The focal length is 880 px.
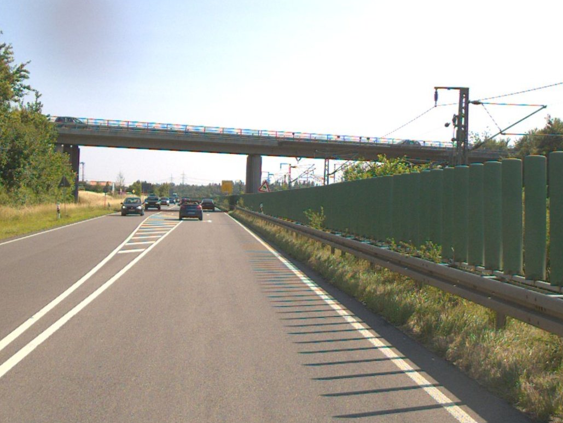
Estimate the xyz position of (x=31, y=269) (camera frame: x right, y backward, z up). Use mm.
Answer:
(-5369, -18762, -1198)

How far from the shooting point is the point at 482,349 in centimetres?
892

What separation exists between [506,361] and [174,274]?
35.8ft

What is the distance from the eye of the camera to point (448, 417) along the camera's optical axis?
668cm

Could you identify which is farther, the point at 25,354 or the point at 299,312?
the point at 299,312

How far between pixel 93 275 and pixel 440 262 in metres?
8.04

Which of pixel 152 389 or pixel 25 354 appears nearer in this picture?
pixel 152 389

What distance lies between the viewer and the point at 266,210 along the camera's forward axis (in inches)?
2020

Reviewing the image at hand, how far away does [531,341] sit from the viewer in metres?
9.28

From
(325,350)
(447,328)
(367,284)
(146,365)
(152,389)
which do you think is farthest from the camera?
(367,284)

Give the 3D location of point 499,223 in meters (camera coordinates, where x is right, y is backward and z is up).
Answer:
(2.52, -10.38, -0.13)

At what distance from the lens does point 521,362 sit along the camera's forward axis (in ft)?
27.0

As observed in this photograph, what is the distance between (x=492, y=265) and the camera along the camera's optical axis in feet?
34.0

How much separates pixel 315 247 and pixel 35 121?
46.3 m

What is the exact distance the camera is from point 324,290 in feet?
52.0

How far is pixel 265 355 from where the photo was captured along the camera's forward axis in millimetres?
8969

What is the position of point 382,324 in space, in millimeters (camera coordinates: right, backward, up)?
(1304, -11550, -1386)

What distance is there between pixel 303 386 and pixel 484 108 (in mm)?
38790

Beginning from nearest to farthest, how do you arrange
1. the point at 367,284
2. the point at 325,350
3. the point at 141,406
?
the point at 141,406 < the point at 325,350 < the point at 367,284

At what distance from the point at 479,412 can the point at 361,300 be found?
7783mm

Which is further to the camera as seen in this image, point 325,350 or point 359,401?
point 325,350

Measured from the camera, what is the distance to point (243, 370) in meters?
8.18

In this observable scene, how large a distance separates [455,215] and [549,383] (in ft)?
16.4
